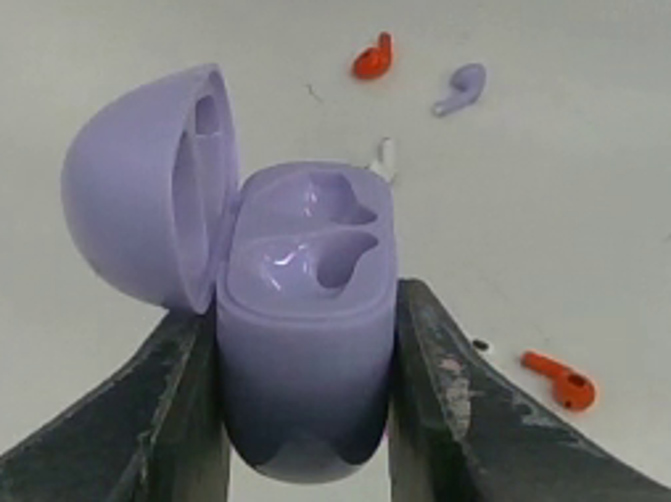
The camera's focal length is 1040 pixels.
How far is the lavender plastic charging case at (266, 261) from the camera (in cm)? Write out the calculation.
Physical size: about 4.6 cm
Opposite edges: (133, 92), (384, 409)
Apparent size = sqrt((384 - 133)^2 + (409 - 92)^2) = 404 px
Depth = focal length * physical size / apparent size = 1040 * 4.6 / 404 = 11.8 cm
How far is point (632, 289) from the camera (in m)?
0.41
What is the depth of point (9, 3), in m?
0.56
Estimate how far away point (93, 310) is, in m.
0.42
